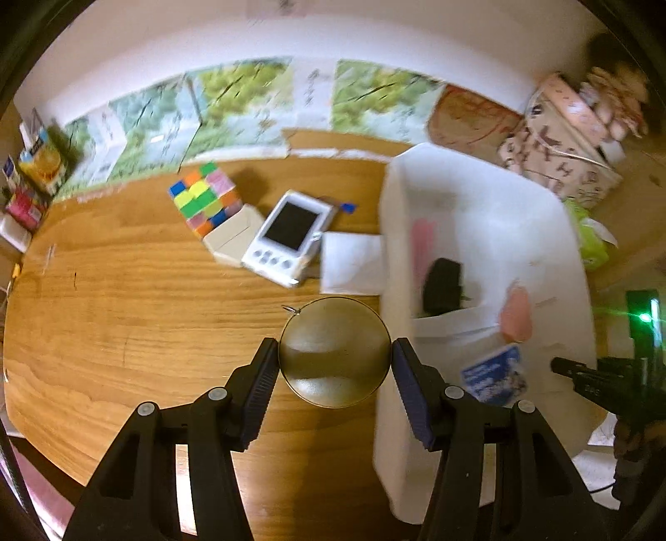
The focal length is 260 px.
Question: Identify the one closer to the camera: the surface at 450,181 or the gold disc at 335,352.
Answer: Pretty sure it's the gold disc at 335,352.

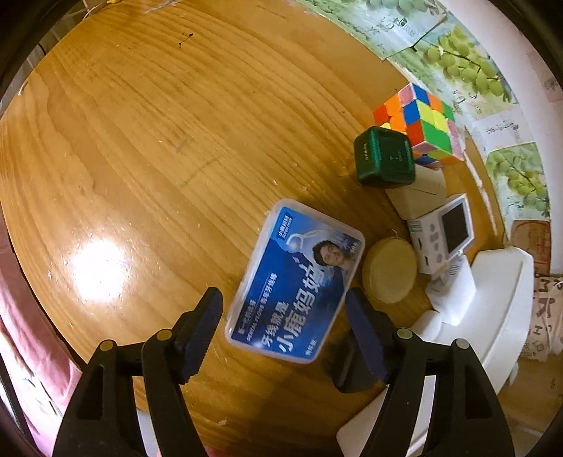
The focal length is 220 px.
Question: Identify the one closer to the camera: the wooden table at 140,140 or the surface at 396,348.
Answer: Pretty sure it's the surface at 396,348.

